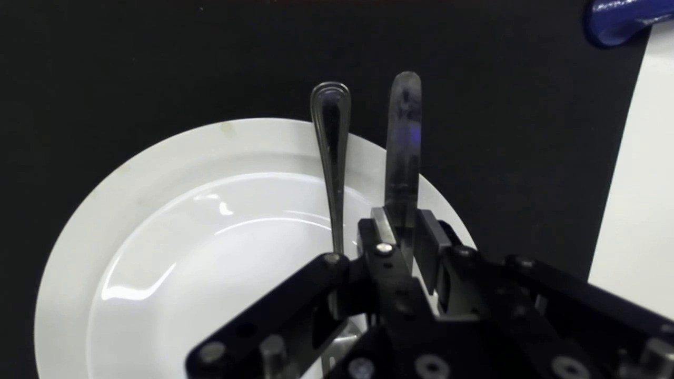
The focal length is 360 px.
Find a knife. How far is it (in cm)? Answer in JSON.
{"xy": [404, 141], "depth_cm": 16.2}
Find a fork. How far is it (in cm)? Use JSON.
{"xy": [331, 127], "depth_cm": 17.7}
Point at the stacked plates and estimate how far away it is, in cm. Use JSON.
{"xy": [69, 276], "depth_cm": 18.5}
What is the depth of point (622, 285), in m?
0.218
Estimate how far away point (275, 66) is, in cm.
19.3
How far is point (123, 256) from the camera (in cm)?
18.9
